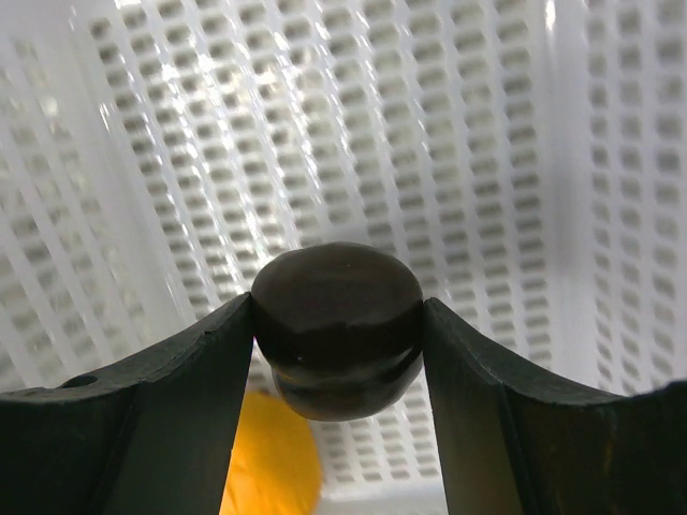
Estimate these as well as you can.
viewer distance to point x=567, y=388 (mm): 72
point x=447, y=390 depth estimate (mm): 109
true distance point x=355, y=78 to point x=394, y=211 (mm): 56
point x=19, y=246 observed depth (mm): 151
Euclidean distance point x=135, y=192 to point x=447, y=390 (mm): 161
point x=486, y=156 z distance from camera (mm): 172
